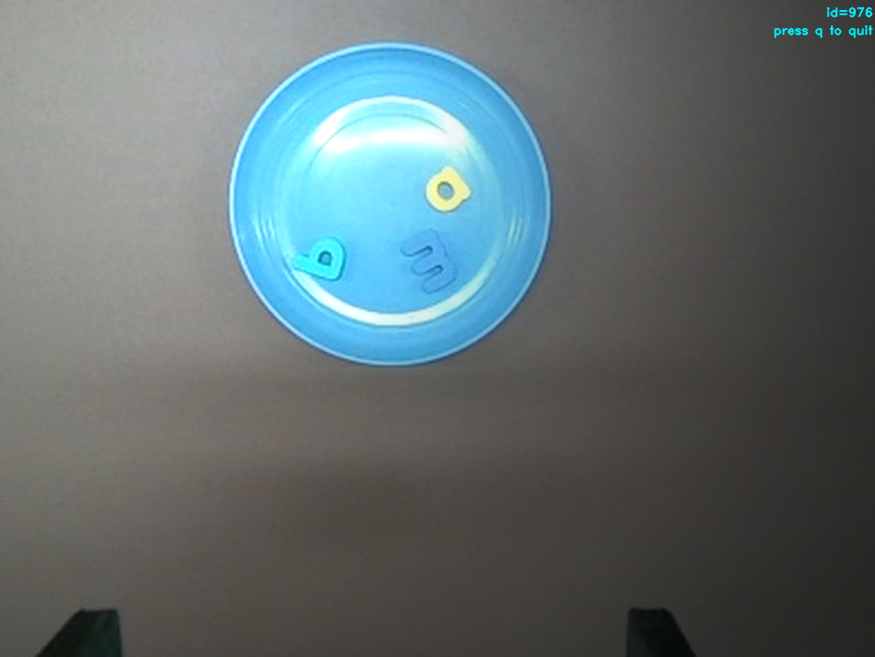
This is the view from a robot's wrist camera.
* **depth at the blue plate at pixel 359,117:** 53.9 cm.
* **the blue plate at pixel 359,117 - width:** 19.9 cm.
